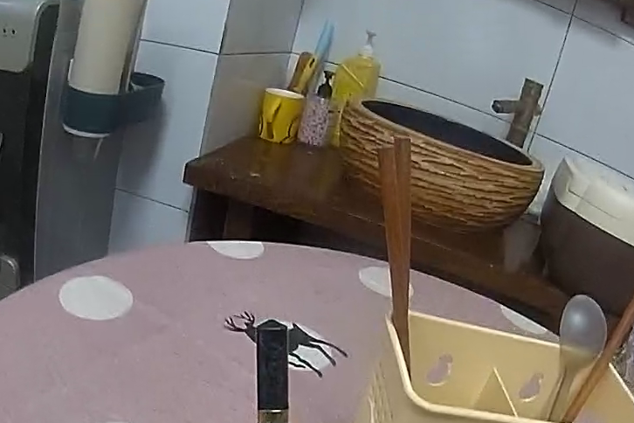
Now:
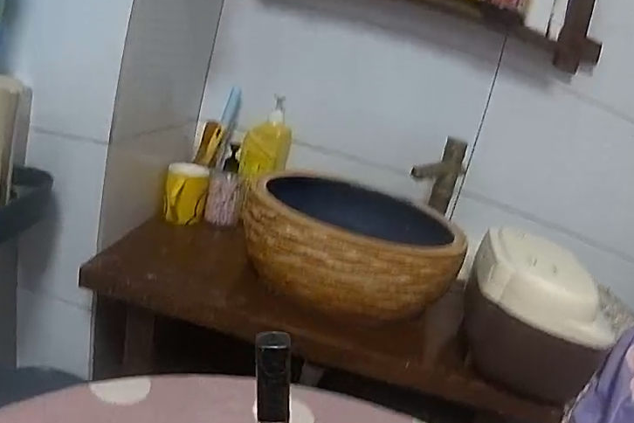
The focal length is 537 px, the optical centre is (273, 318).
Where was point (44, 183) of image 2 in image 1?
[156, 84]
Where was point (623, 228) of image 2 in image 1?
out of view
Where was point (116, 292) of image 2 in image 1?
[219, 187]
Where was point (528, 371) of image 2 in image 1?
[601, 279]
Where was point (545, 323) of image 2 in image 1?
[617, 231]
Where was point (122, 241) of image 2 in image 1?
[222, 149]
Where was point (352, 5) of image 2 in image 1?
out of view
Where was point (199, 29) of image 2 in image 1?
out of view
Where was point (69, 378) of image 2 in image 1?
hidden
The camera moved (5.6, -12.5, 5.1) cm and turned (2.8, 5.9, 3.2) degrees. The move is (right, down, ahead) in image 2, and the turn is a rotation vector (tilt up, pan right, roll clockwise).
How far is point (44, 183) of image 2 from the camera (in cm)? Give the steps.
Same point in image 1: (156, 84)
Lens distortion: too large to triangulate
Depth ~ 75.1 cm
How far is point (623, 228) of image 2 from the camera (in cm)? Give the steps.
Same point in image 1: out of view, so can't triangulate
Depth ~ 102.6 cm
